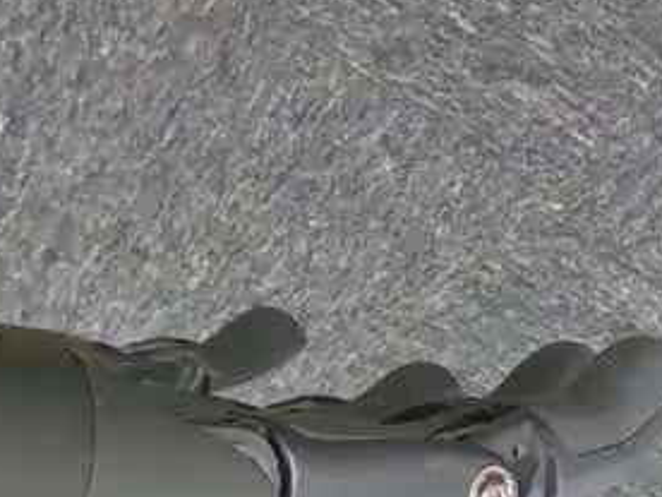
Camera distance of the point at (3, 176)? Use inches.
34.5 inches

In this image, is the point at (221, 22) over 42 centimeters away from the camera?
yes

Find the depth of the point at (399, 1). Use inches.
27.3 inches

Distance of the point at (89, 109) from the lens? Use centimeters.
81.3 centimeters

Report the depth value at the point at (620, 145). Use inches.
28.1 inches

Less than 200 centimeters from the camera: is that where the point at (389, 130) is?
yes

